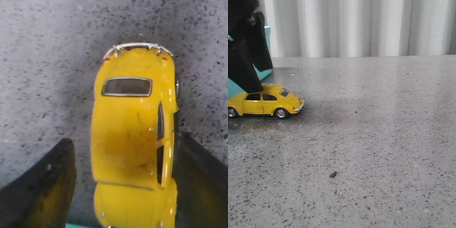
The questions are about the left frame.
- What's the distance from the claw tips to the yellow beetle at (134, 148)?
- 11 millimetres
